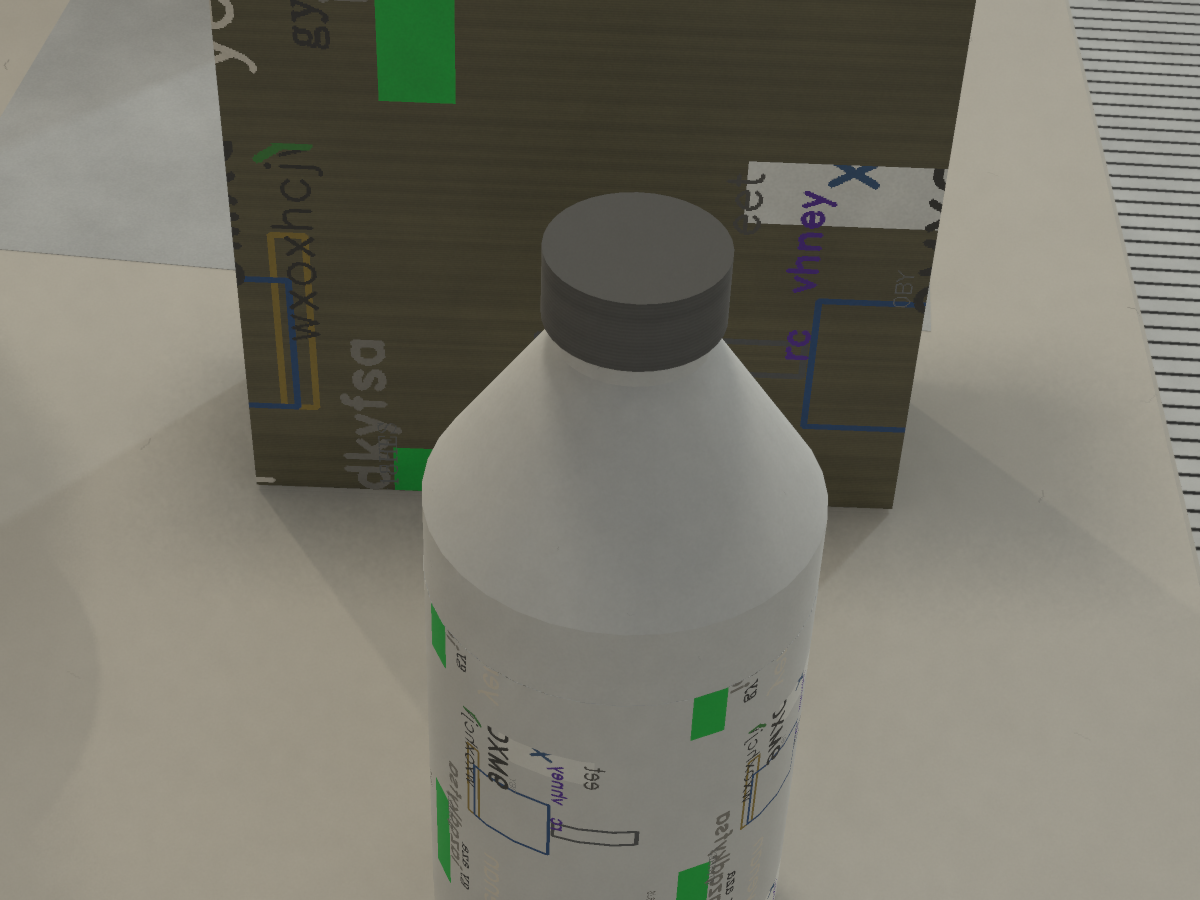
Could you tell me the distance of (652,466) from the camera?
334 mm

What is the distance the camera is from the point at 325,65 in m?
0.45

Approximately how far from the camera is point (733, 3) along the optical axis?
1.452 feet

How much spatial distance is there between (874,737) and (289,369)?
0.16 metres

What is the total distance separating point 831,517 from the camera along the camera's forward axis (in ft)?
1.75

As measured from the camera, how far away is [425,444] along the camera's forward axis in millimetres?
524

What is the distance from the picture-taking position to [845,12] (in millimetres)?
443

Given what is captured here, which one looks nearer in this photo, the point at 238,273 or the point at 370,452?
the point at 238,273

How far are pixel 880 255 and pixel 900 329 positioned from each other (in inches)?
0.87

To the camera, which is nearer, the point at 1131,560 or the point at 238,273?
the point at 238,273

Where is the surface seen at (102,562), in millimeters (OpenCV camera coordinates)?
(-120, 27, 512)

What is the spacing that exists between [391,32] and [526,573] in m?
0.16

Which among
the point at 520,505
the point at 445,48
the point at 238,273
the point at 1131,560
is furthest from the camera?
the point at 1131,560

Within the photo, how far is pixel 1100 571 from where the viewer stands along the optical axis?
1.708ft

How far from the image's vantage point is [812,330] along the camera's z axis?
498mm

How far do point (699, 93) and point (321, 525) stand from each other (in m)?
0.15

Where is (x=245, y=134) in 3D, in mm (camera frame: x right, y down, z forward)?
(-78, -69, 466)

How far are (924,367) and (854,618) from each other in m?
0.10

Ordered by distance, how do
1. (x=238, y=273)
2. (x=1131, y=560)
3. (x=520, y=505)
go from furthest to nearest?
(x=1131, y=560), (x=238, y=273), (x=520, y=505)

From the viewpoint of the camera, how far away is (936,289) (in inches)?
23.88

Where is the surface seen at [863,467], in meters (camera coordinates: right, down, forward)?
(0.065, 0.004, 0.525)

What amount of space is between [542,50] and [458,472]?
133 millimetres
